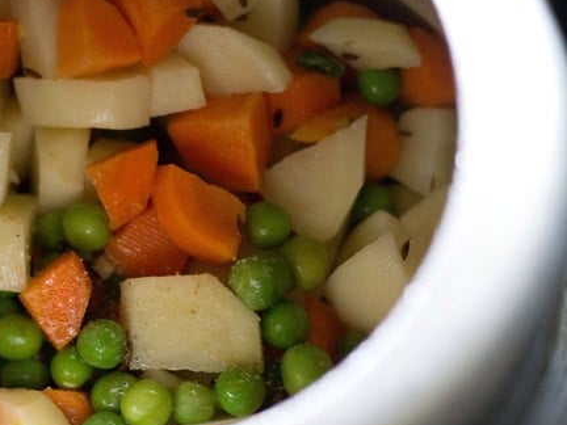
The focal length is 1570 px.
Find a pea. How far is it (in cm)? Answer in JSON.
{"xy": [260, 280], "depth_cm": 23.2}
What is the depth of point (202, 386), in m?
0.23
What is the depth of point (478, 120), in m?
0.18
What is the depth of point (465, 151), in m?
0.18
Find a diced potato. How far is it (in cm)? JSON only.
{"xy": [188, 324], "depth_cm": 22.8}
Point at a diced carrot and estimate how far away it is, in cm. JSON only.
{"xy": [226, 141], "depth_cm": 23.5}
